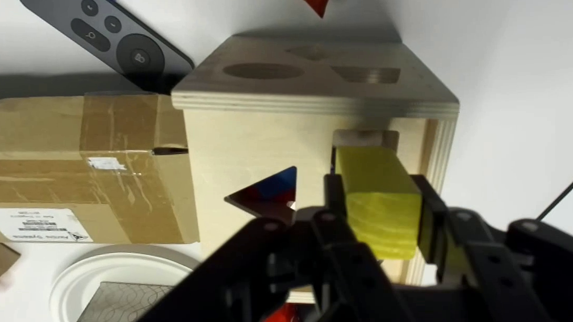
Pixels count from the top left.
The distance between the lens and the point at (23, 195) is 31.2 centimetres.
The 3D distance between the point at (226, 95) and the point at (30, 141) comes to 17.4 centimetres.
The z-distance from the camera to the point at (467, 21) is 29.4 centimetres.
Comparing the point at (386, 113) with the point at (191, 13), the object at greater depth is the point at (191, 13).
In camera coordinates, the point at (38, 231) has a depth of 35.0 centimetres.
In the comparison between the point at (30, 141) and the point at (226, 95), the closer to the camera is the point at (226, 95).
